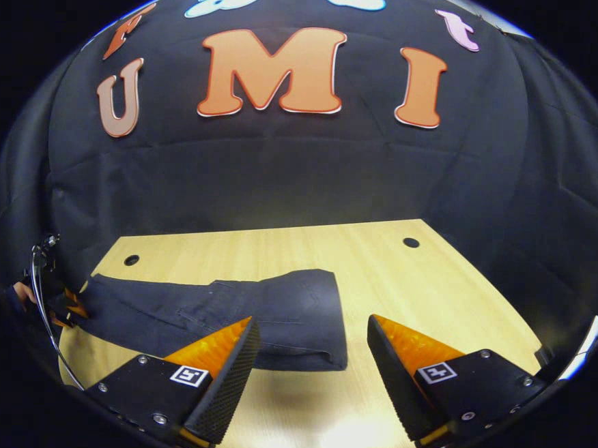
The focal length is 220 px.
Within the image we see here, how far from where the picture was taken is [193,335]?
32.3cm

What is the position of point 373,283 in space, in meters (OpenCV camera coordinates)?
(0.181, 0.163, 0.489)

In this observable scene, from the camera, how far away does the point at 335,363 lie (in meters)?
0.30

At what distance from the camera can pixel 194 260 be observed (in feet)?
1.87

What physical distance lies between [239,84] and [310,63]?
18.9 centimetres

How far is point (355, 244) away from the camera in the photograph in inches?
24.75

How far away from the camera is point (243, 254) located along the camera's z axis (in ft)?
1.96

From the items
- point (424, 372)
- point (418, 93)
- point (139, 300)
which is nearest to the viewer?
point (424, 372)

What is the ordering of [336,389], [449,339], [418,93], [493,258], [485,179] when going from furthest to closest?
[493,258], [485,179], [418,93], [449,339], [336,389]

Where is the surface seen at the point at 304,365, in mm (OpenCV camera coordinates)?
(7, 275, 299)

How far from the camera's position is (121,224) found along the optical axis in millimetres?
633

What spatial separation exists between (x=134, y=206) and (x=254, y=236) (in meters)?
0.46

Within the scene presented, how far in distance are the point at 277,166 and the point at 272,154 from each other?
1.64 inches

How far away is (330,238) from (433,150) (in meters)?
0.48

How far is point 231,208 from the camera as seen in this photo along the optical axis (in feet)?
2.16

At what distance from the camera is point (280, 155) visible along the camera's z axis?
1.868ft

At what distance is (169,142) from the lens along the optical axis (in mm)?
504

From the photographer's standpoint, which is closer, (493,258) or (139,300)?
(139,300)

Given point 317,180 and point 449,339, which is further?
point 317,180

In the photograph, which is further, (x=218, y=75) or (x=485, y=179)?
(x=485, y=179)

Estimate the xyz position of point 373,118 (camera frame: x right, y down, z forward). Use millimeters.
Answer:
(202, -333, 516)

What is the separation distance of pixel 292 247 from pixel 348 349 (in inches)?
13.96

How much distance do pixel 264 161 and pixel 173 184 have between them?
0.975 ft
